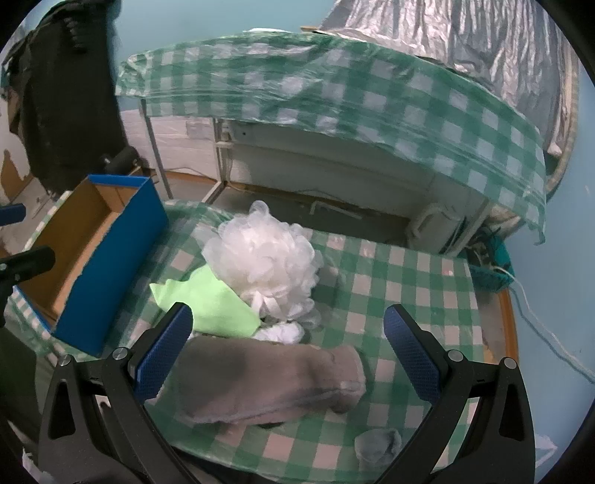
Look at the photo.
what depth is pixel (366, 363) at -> 27.4 cm
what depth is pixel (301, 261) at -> 25.4 cm
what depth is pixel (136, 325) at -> 26.6 cm
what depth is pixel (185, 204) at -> 42.5 cm
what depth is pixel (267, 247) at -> 25.8 cm
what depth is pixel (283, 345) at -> 22.8 cm
